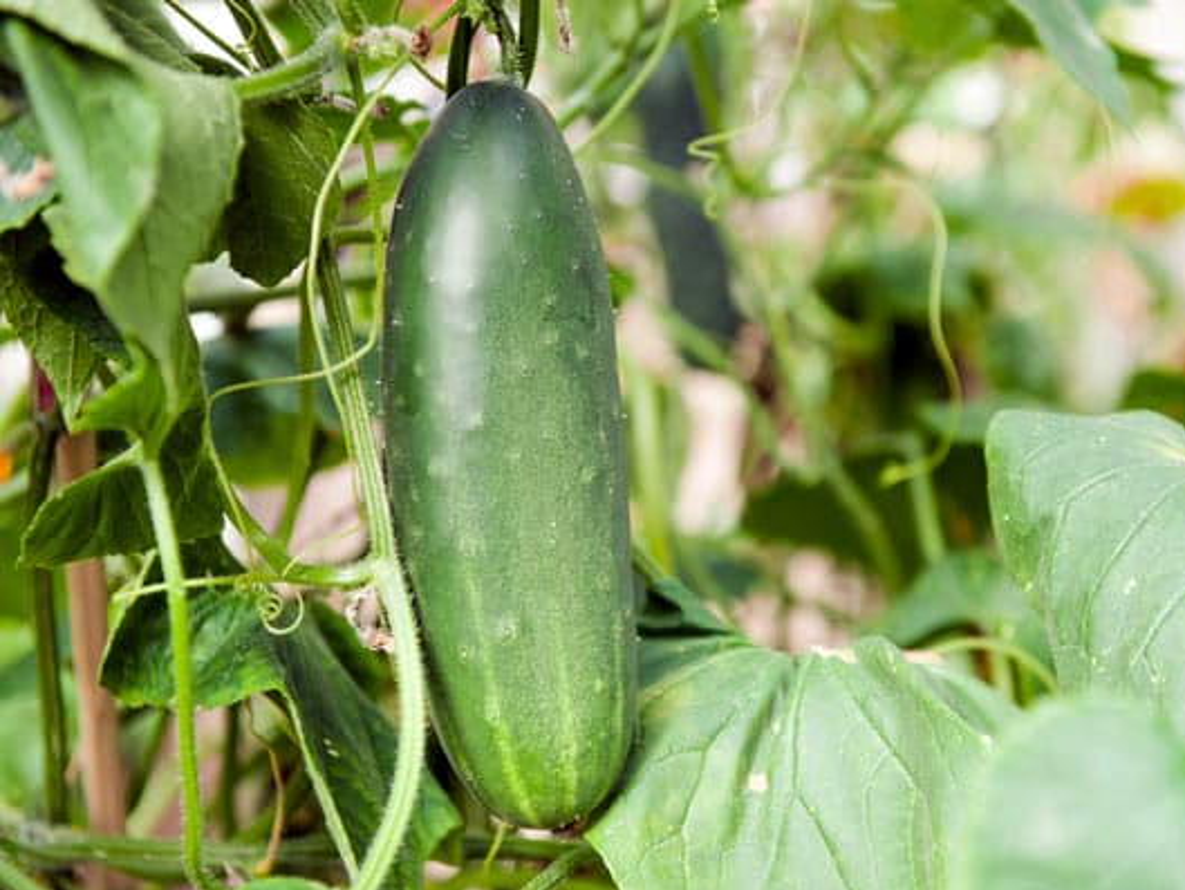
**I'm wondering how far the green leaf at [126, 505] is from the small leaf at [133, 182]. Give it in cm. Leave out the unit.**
13.1

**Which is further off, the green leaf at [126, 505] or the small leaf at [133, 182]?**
green leaf

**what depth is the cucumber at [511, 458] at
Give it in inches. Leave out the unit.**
22.5

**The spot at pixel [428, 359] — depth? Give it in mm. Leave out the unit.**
572

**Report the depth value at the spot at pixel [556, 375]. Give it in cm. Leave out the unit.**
57.7

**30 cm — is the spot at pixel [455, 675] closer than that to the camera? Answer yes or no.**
No.

